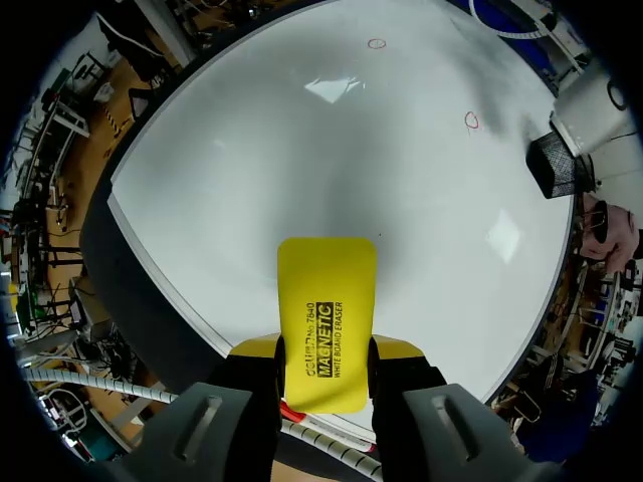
The distance separating the whiteboard @ (302, 151) and pixel (185, 335) is roughly 21 centimeters.
From where the picture was taken, the eraser @ (327, 302) is about 9 centimeters away.
The whiteboard @ (302, 151) has a depth from the camera of 17 centimeters.
